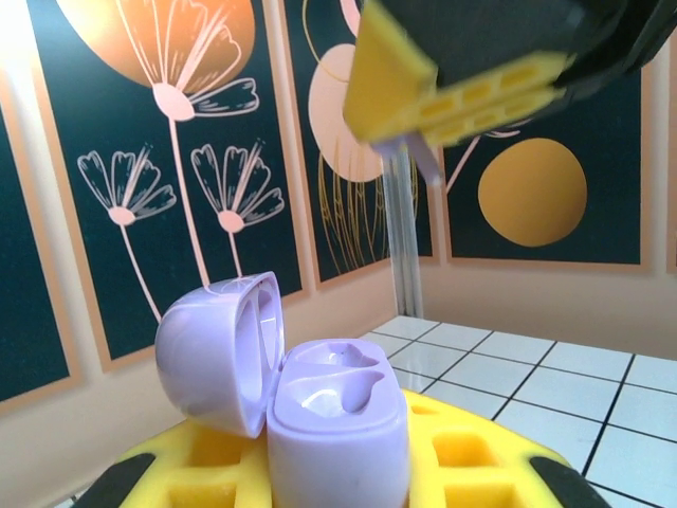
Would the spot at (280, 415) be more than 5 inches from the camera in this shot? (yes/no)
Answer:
no
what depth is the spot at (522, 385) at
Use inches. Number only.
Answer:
21.0
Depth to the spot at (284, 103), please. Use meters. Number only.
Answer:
0.663
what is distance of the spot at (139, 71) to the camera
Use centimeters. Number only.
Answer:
49.9
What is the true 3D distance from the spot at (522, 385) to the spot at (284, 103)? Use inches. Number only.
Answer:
21.1
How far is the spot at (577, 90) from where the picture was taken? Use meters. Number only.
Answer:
0.136
